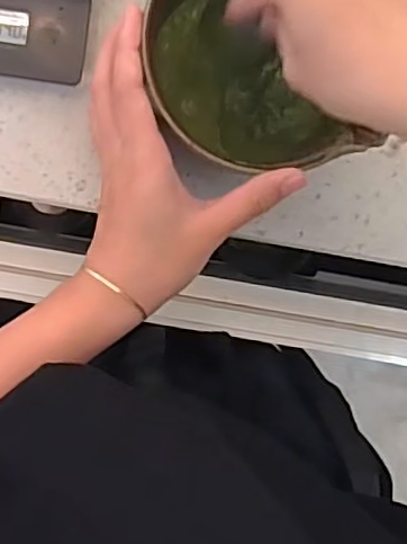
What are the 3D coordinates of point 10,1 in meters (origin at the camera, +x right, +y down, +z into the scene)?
(-0.105, -0.147, 0.353)

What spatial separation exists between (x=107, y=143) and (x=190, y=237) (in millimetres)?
64

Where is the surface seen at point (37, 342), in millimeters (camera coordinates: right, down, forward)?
(-81, 34, 324)

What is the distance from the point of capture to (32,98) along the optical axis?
37.9 centimetres

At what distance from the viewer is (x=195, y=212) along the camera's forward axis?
33.2 cm

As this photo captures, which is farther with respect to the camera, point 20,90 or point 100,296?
point 20,90

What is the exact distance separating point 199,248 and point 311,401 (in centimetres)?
15.6

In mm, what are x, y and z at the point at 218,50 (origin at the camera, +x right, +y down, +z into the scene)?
(8, -124, 379)

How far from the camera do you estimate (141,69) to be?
12.54 inches

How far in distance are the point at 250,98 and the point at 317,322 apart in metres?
0.196

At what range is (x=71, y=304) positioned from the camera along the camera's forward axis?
13.19 inches

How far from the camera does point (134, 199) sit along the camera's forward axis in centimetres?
32.7

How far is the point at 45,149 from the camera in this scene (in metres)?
0.384

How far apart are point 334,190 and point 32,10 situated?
203mm

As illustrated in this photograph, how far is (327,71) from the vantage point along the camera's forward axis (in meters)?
0.268

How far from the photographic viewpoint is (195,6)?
0.370 m

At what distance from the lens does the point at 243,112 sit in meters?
0.384

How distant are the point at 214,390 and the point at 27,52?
0.680ft

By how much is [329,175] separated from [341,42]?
0.161 m
